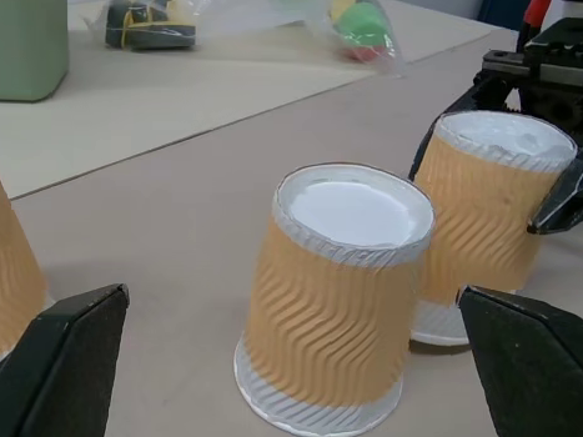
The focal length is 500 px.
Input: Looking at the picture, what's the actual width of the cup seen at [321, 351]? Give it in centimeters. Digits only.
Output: 5.8
